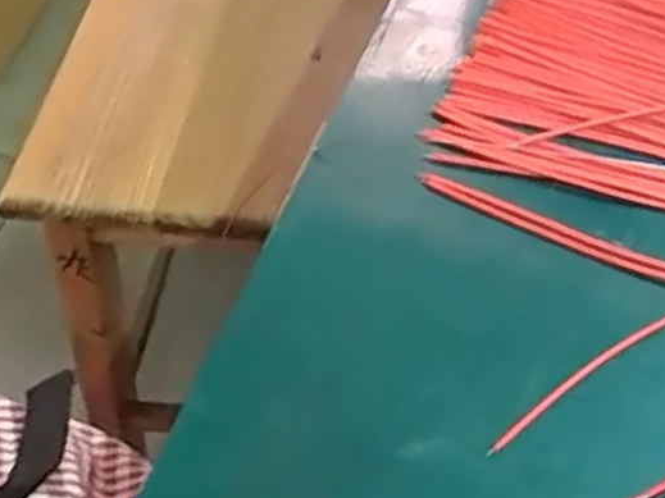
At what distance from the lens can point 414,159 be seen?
35.2cm

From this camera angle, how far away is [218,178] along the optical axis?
25.02 inches

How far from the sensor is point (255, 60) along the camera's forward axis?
2.354 feet

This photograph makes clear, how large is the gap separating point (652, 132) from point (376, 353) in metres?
0.140

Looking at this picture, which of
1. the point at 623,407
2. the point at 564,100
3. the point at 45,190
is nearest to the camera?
the point at 623,407

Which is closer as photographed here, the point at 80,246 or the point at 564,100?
the point at 564,100

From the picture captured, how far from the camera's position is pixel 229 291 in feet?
2.948

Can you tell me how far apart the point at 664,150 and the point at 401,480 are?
16.6 cm

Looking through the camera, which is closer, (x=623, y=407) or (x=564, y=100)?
(x=623, y=407)

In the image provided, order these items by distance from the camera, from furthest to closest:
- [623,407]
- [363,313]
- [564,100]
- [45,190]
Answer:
[45,190], [564,100], [363,313], [623,407]

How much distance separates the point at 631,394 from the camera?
0.292 m

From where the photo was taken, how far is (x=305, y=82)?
67.5 cm

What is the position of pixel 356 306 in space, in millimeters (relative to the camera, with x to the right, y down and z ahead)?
(9, 20, 325)

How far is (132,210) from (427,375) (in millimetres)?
366

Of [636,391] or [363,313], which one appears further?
[363,313]

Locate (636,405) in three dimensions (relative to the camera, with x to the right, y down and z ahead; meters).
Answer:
(0.098, 0.050, 0.290)

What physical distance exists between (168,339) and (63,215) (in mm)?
292

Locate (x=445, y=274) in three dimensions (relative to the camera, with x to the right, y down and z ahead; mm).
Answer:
(40, 9, 326)

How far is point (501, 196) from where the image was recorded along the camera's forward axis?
13.41 inches

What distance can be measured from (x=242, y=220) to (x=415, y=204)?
0.276 meters

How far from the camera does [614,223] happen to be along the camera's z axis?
1.087 feet

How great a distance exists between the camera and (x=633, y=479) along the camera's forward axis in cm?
27.5

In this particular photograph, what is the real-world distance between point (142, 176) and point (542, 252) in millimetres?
379
